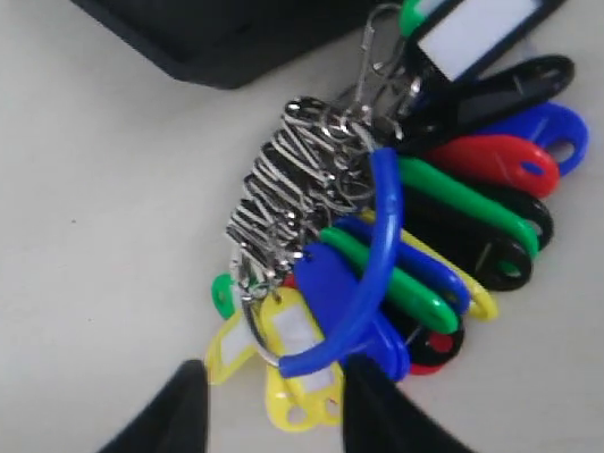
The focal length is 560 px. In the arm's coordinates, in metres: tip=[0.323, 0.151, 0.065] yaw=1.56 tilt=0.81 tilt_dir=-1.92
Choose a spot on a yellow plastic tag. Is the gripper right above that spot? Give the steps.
Yellow plastic tag: pixel (304, 392)
Spot straight below the gripper: (419, 343)
Offset right in the picture ≈ -0.035 m
Offset up in the picture ≈ -0.022 m
Picture right, in the arm's axes = (cos(yaw), sin(yaw)) = (cos(1.56), sin(1.56)) = (0.011, 1.000)
Picture up, in the arm's axes = (-sin(yaw), cos(yaw)) = (-1.000, 0.011)
Move = offset right · picture right + offset up · picture up = -0.035 · (0.011, 1.000) + (-0.022) · (-1.000, 0.011) = (0.022, -0.035) m
Target = tip + move = (0.323, 0.151) + (0.022, -0.035) = (0.345, 0.116) m
Length of the move = √(0.022² + (-0.035)²) = 0.041 m
Lined up (within 0.02 m)? 0.041 ≥ 0.02, so no
